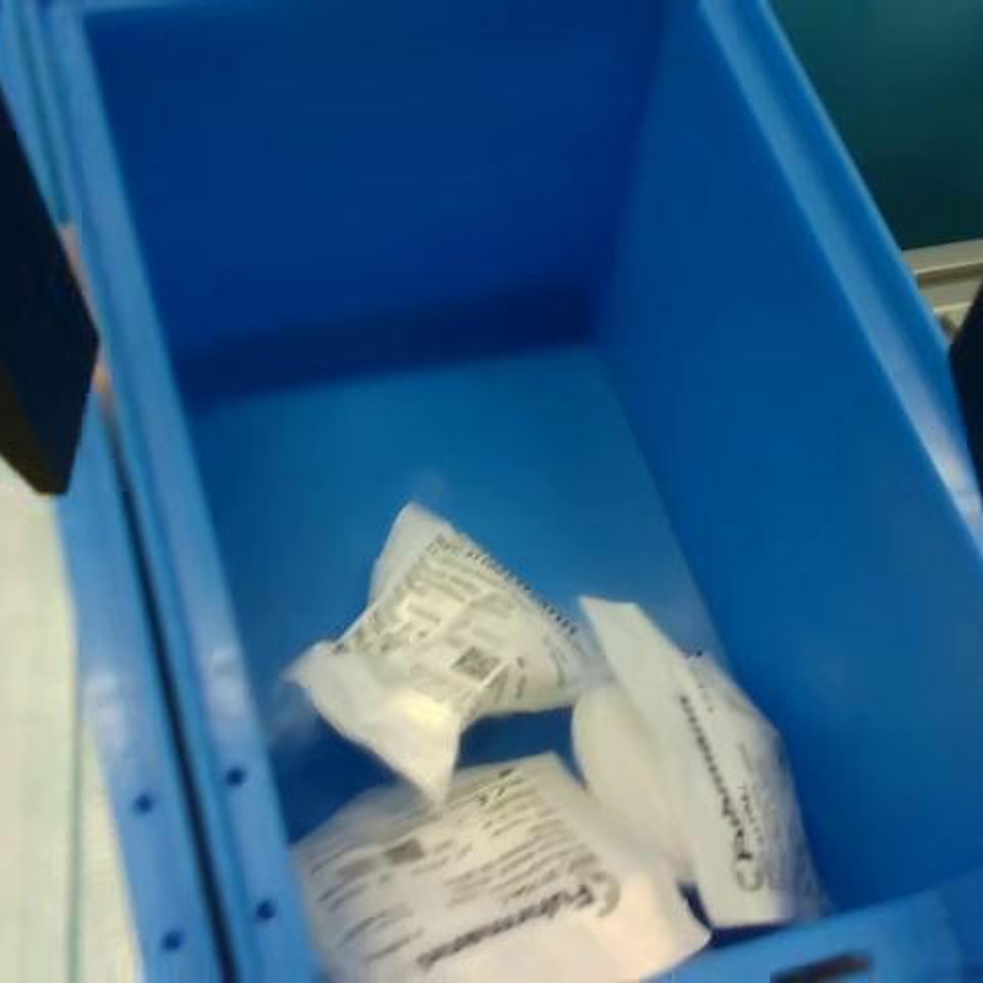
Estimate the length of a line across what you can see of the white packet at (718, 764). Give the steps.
Actual size ≈ 6.0 cm
Edges: (668, 640), (781, 921)
Apparent size = √((781 − 668)² + (921 − 640)²) = 303 px
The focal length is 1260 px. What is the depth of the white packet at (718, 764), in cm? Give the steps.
Distance = focal length × actual size ÷ apparent size = 1260 × 6.0 ÷ 303 = 25.0 cm
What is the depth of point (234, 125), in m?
0.288
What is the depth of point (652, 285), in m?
0.338
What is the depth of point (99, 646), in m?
0.191
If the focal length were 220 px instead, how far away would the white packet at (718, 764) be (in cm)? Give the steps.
Distance = focal length × actual size ÷ apparent size = 220 × 6.0 ÷ 303 = 4.4 cm
